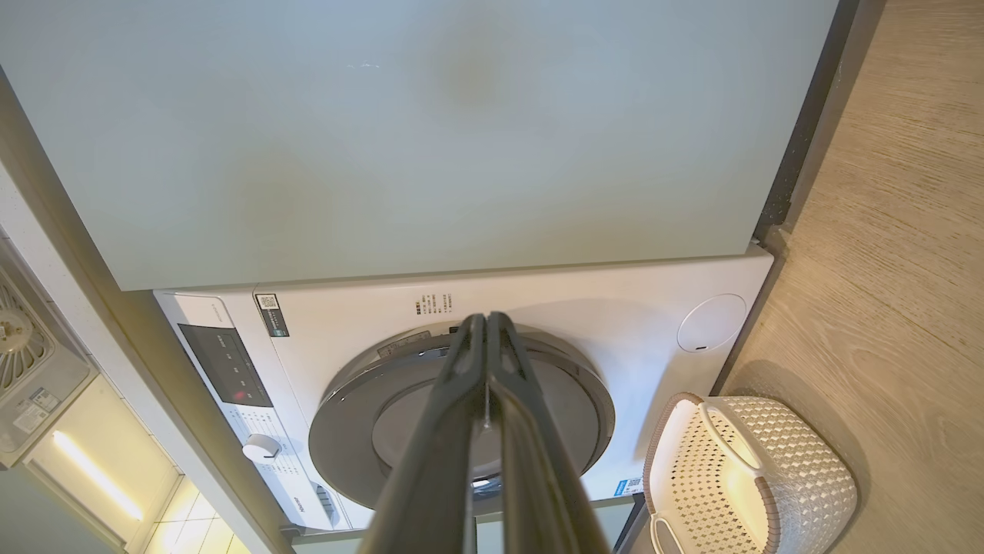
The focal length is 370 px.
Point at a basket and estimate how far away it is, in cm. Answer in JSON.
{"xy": [726, 451], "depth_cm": 43.8}
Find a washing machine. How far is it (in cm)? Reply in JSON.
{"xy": [316, 355], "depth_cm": 48.1}
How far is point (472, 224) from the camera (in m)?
0.421
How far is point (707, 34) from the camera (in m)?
0.351
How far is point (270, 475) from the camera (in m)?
0.615
